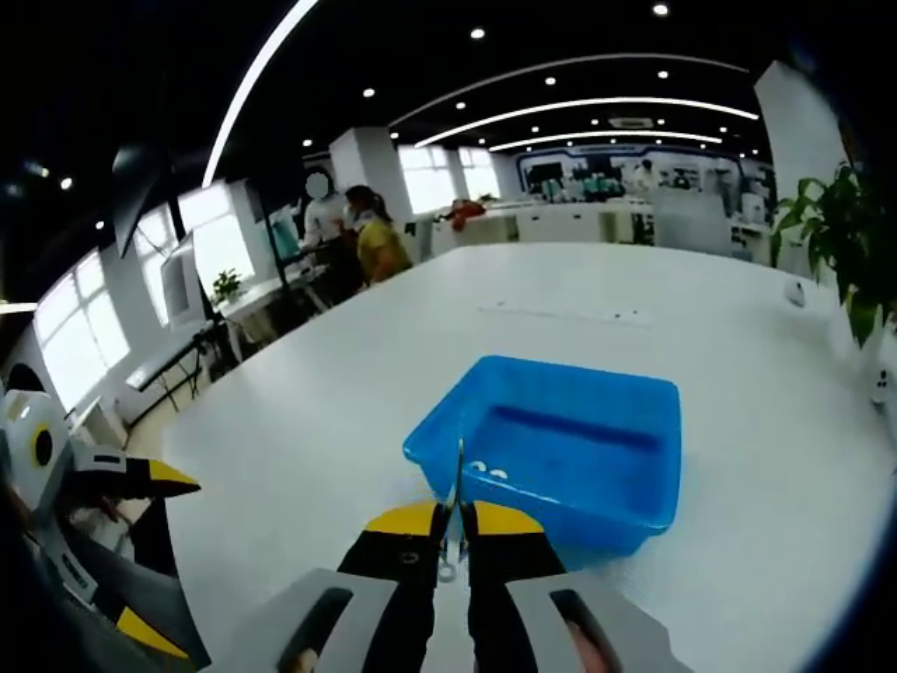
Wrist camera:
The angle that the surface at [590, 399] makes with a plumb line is 8 deg.
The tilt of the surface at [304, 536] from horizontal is 0 deg.
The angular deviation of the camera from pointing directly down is 65 deg.
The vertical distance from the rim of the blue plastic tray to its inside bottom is 5.0cm.
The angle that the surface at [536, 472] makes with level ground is 2 deg.
